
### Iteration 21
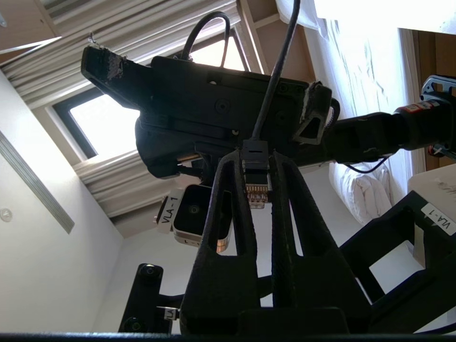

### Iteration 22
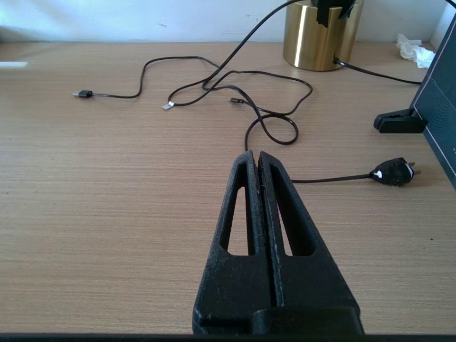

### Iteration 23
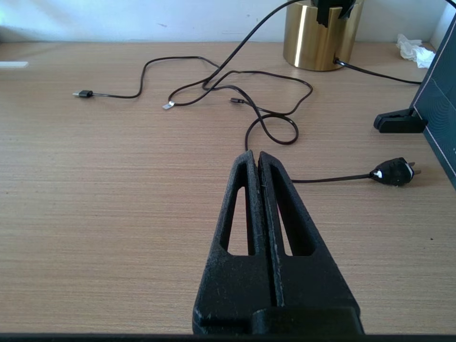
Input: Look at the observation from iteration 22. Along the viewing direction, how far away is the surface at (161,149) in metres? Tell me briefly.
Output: Looks like 0.40 m.
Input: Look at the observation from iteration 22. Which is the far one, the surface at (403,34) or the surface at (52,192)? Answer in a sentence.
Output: I think the surface at (403,34).
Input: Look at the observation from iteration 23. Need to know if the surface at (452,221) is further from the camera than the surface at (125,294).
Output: yep
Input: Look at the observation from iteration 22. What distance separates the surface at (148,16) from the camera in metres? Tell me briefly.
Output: Maybe 0.58 m.
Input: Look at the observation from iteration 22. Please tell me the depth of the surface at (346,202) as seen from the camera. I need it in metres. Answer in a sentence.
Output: It's 0.33 m away.
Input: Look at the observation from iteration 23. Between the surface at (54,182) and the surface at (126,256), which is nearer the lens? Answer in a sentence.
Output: It looks like the surface at (126,256) is nearer.
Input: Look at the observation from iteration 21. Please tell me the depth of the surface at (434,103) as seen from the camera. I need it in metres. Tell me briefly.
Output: Around 0.50 m.
